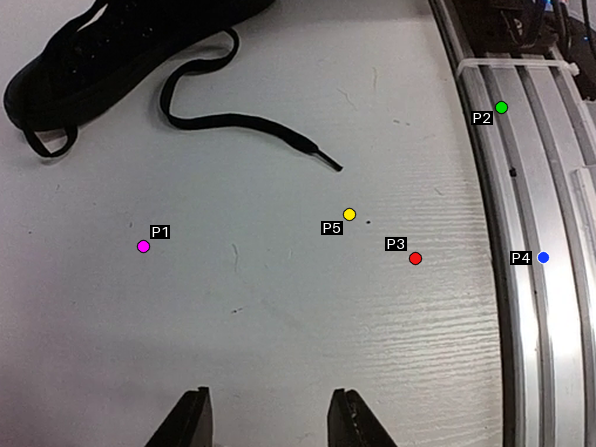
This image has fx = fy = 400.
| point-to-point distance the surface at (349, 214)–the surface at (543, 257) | 118 mm |
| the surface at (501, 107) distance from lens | 235 mm |
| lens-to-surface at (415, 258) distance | 218 mm |
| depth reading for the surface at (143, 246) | 237 mm |
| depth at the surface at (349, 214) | 231 mm |
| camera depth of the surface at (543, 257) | 198 mm |
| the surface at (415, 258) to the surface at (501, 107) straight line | 119 mm |
